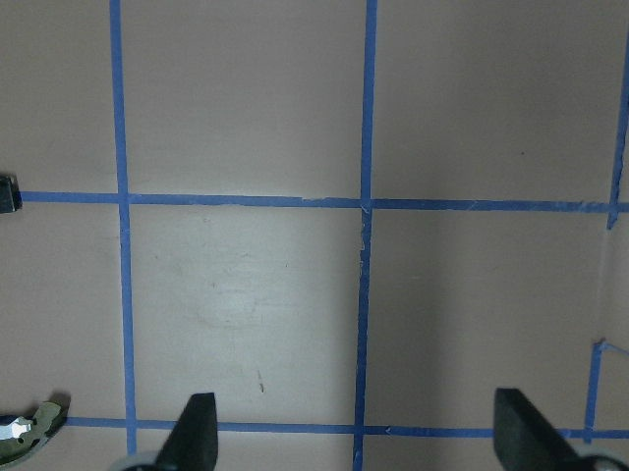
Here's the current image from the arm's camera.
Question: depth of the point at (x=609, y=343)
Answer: 46.5 cm

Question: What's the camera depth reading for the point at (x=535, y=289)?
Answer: 45.9 cm

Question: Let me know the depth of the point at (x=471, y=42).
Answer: 42.8 cm

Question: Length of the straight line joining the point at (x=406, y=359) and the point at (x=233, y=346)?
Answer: 17.9 cm

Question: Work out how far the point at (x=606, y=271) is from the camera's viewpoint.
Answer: 45.6 cm

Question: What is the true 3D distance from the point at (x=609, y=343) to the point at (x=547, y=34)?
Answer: 31.3 cm

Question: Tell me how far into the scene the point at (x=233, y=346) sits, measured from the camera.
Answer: 47.2 cm

